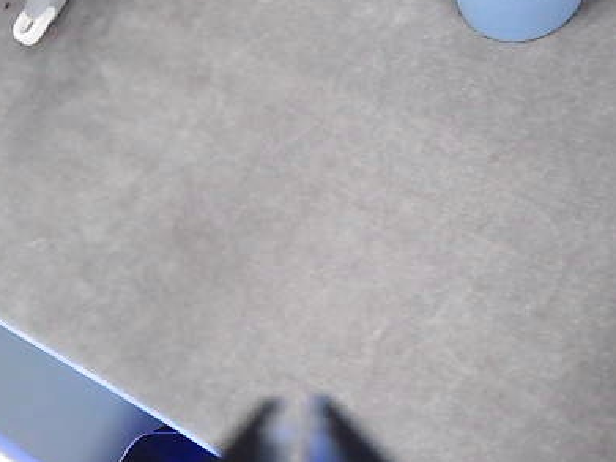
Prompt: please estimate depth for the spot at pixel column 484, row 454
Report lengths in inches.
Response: Approx. 10.9 in.

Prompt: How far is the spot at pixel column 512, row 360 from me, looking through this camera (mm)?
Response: Approx. 286 mm.

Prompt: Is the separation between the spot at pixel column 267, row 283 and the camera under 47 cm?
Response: Yes.

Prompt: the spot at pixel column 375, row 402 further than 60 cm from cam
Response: No.

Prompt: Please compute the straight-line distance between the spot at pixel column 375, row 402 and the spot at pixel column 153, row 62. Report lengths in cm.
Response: Approx. 20.9 cm.

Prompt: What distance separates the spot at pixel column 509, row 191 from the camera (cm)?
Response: Approx. 30.8 cm.

